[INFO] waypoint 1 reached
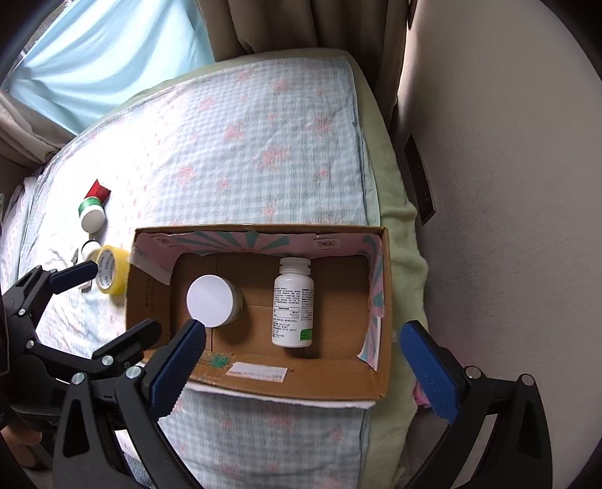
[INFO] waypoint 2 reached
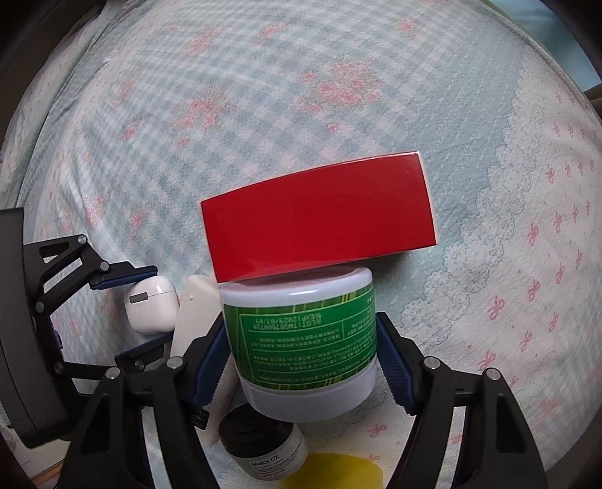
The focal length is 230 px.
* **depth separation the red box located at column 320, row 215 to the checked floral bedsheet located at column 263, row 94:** 0.037 m
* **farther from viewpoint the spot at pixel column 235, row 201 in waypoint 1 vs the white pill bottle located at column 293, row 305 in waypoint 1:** The spot at pixel column 235, row 201 in waypoint 1
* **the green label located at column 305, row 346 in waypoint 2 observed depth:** 0.073 m
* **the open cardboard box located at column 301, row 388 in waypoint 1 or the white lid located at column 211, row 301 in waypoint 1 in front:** The open cardboard box
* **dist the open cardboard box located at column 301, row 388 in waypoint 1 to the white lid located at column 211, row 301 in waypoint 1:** 0.156 m
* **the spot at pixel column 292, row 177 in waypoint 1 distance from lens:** 0.349 m
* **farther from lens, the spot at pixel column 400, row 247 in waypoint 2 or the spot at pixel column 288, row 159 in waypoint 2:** The spot at pixel column 288, row 159 in waypoint 2
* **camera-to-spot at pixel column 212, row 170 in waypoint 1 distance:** 0.370 m
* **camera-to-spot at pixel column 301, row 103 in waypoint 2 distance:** 0.125 m
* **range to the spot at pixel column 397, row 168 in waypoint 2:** 0.084 m
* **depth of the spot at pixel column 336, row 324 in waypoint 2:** 0.075 m
